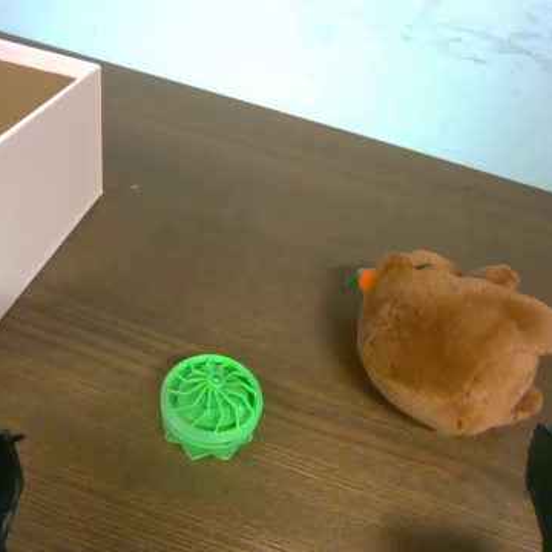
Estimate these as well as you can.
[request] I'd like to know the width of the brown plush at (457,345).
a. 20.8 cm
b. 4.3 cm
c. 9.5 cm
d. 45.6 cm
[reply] c
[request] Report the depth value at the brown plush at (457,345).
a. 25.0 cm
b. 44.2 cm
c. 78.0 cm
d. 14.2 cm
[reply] a
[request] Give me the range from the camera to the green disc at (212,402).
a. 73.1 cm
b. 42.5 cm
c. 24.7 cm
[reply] c
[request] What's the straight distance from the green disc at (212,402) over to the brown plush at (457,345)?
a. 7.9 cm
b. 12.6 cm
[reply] b
